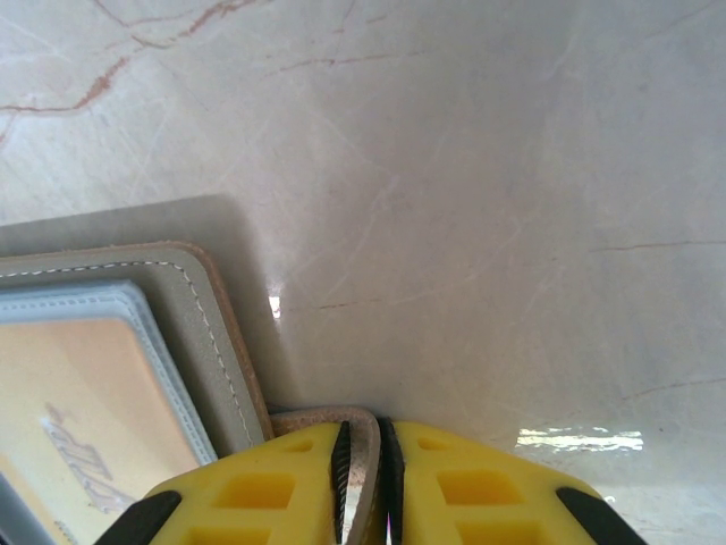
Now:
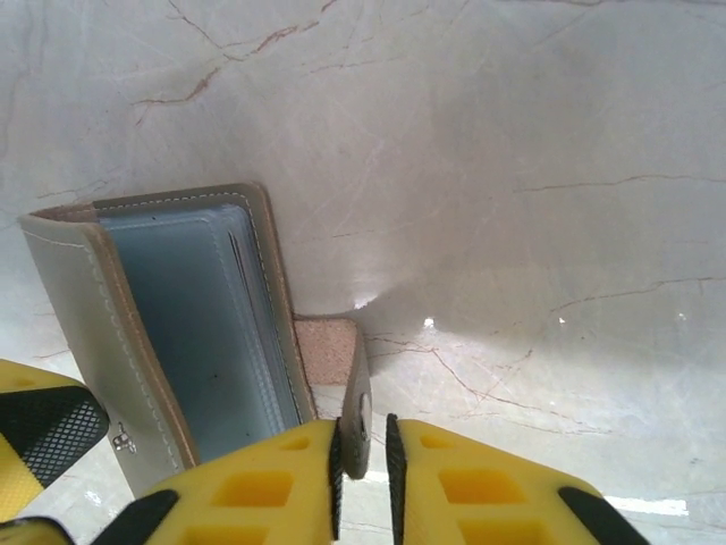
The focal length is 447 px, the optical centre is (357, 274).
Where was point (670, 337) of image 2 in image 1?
out of view
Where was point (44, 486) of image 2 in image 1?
out of view
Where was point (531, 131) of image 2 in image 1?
[625, 167]
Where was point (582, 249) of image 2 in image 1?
[676, 325]
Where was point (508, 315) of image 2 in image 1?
[564, 404]
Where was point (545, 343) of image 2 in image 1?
[609, 435]
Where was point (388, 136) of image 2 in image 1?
[406, 171]
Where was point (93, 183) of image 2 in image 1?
out of view
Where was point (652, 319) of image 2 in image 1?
out of view
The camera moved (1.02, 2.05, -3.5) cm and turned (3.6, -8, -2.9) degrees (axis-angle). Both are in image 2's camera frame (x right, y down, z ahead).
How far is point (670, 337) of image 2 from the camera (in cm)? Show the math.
In image 1: out of view, so can't triangulate
Estimated depth ≈ 9.7 cm
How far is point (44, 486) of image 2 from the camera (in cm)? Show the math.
In image 1: out of view, so can't triangulate
Estimated depth ≈ 10.9 cm
